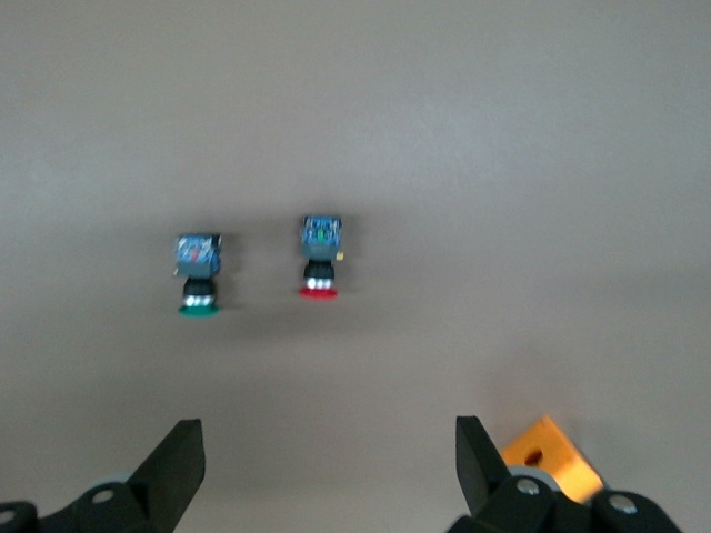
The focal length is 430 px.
Q: For this image, determine the depth of point (610, 318). Reply in plain English.
A: Point (610, 318) has a depth from the camera of 426mm.
Q: How far does the camera sit from point (554, 234)? Reply in plain English.
A: The camera is separated from point (554, 234) by 412mm.
Q: How far away does point (289, 34) sit from the point where this was shot? Reply in plain English.
A: From the viewpoint of this photo, point (289, 34) is 384mm away.
Q: what depth is point (261, 270) at
Reply in plain English.
A: From the viewpoint of this photo, point (261, 270) is 427mm away.
